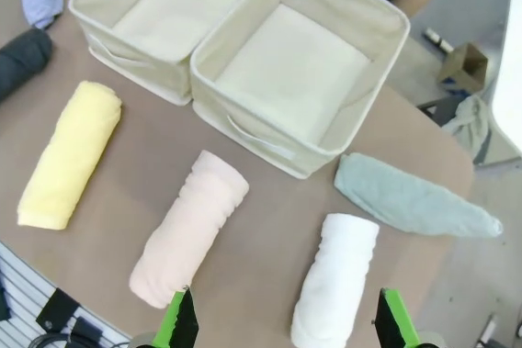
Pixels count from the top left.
Actual length of the pink roll seen at column 214, row 189, please.
About 212 mm

Estimate depth: the yellow roll seen at column 91, row 114.
About 402 mm

Tell me the distance from the viewpoint to the pink roll seen at column 214, row 189.
About 426 mm

From this photo, how wide is the pink roll seen at column 214, row 189?
About 70 mm

